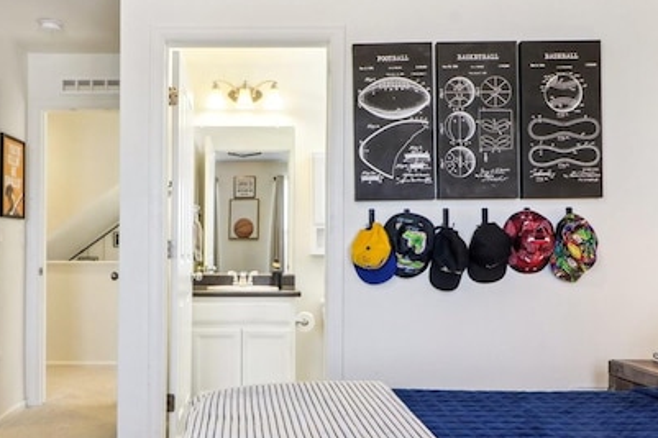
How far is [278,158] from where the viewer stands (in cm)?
393

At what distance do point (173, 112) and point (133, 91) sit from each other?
0.22 meters

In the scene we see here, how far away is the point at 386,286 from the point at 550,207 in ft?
2.67

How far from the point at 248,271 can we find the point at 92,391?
157 cm

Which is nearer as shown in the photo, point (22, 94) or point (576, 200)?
point (576, 200)

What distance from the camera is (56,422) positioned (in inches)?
131

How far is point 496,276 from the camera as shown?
106 inches

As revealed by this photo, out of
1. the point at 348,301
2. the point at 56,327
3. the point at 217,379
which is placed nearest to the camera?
the point at 348,301

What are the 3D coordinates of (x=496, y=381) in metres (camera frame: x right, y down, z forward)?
(0.75, 0.74, 2.70)

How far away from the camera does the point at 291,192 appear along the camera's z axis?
393 cm

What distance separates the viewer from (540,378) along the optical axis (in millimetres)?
2727

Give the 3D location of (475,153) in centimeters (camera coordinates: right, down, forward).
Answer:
(64, -29, 271)

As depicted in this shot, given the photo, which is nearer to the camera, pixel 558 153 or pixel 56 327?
pixel 558 153

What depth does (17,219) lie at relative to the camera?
11.8 feet

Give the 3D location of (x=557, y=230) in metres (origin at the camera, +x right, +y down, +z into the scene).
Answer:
(1.01, 0.06, 2.73)

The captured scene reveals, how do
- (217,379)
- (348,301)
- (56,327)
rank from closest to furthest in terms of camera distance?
(348,301), (217,379), (56,327)

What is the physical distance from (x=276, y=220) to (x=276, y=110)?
2.45 feet

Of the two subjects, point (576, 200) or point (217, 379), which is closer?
point (576, 200)

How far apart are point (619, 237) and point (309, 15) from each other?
5.67 ft

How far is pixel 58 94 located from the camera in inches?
151

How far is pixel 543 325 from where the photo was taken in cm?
274

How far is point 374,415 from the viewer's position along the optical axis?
4.56 feet

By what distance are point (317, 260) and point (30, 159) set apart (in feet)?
6.91
